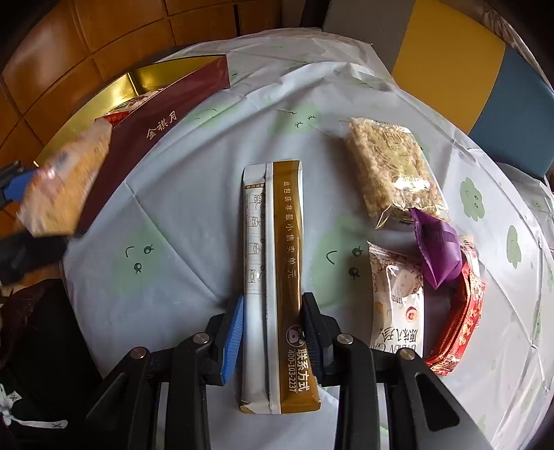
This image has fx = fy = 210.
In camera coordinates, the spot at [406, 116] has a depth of 20.3 centimetres.
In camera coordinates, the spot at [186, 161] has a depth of 17.3 centimetres.
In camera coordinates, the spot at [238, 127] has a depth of 18.9 centimetres.
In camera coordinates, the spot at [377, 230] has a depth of 14.2 centimetres.
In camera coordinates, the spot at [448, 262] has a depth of 10.0 centimetres.
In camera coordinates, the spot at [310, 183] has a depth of 15.8 centimetres.
